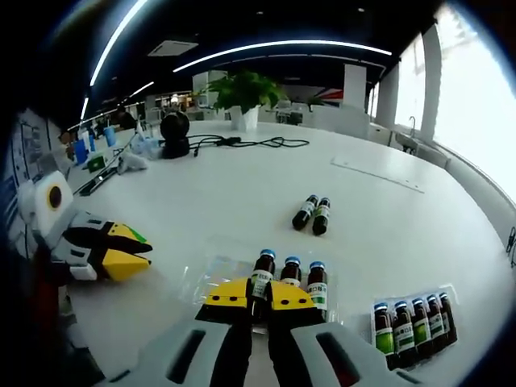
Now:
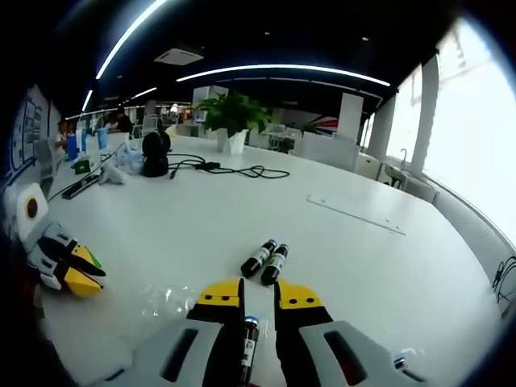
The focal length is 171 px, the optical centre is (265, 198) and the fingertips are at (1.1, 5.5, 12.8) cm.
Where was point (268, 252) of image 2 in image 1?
[314, 205]
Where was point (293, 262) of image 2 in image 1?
[335, 216]
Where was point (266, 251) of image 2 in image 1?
[311, 204]
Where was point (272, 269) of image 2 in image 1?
[322, 219]
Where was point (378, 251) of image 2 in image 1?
[402, 206]
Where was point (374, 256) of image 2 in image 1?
[401, 209]
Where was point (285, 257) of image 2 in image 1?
[329, 208]
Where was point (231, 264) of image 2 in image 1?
[279, 221]
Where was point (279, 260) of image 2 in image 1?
[325, 211]
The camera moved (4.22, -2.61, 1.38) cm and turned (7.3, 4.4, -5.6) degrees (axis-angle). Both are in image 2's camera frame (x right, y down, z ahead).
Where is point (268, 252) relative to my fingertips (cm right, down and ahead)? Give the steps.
In image 1: (314, 205)
Lens distortion: small
Without the rotation = (314, 205) rotated by (-7.3, -4.4, 5.6) degrees = (299, 231)
Shift in x = 299 - 268 = 31 px
Pixels from centre = 299 - 265 = 34 px
Depth = (focal length * move right - pixels from centre * move ahead) / shift = (171 * 4.22 - 34 * 1.38) / 31 = (721.62 - 46.92) / 31 = 674.7 / 31 = 21.8 cm
Right of the camera ≈ 0.5 cm
Down from the camera ≈ 7.1 cm
From the fingertips = (right, down, depth) - fingertips = (0.5, 7.1, 21.8) - (1.1, 5.5, 12.8) = (-0.6, 1.6, 9.0) cm
Between the fingers? no
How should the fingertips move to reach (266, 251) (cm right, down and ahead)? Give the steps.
In image 1: (311, 204)
Lens distortion: small
Without the rotation = (311, 204) rotated by (-7.3, -4.4, 5.6) degrees = (296, 230)
Shift in x = 296 - 266 = 30 px
Pixels from centre = 296 - 265 = 31 px
Depth = (focal length * move right - pixels from centre * move ahead) / shift = (171 * 4.22 - 31 * 1.38) / 30 = (721.62 - 42.78) / 30 = 678.84 / 30 = 22.6 cm
Right of the camera = (x - centre x) * depth / focal length = (266 - 265) * 22.6 / 171 = 0.1 cm
Down from the camera = (y - centre y) * depth / focal length = (251 - 198) * 22.6 / 171 = 7.0 cm
From the fingertips = (right, down, depth) - fingertips = (0.1, 7.0, 22.6) - (1.1, 5.5, 12.8) = (-1.0, 1.5, 9.8) cm
Between the fingers? no
